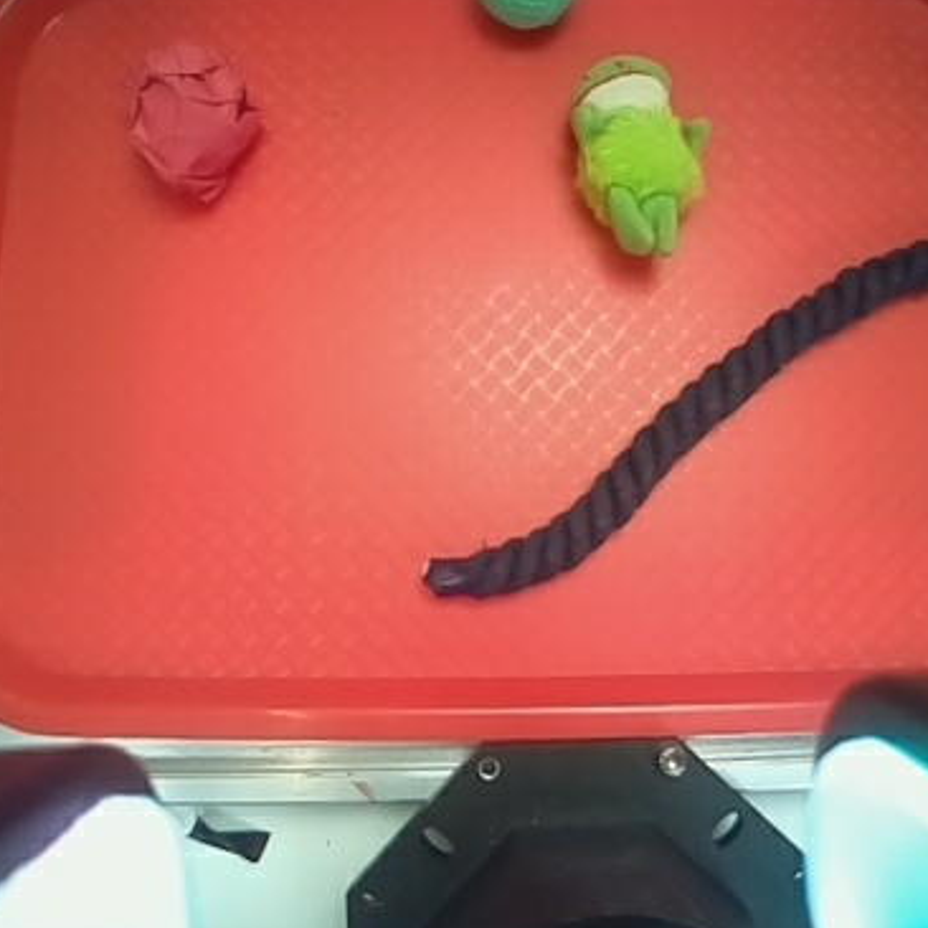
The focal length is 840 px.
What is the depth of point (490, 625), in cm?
28.8
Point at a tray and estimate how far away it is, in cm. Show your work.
Location: (247, 680)
Endpoints: (504, 34), (504, 739)
Size in pixels = 739 - 34 = 705 px
Actual size: about 25.5 cm
Distance from the camera = focal length * actual size / size in pixels = 840 * 25.5 / 705 = 30.4 cm
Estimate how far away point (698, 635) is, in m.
0.289
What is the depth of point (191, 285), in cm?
29.9
